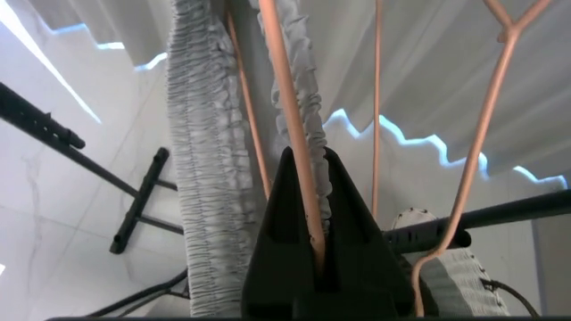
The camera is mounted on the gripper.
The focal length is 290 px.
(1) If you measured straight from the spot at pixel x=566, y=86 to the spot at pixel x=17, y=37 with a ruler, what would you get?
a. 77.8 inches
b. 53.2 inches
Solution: a
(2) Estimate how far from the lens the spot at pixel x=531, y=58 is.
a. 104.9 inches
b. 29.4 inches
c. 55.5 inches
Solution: b
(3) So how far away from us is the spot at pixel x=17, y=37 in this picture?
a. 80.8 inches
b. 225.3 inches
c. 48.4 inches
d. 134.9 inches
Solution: c
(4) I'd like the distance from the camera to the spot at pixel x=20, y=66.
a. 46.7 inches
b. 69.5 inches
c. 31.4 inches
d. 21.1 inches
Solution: a
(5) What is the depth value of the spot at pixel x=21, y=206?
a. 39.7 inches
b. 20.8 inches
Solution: a
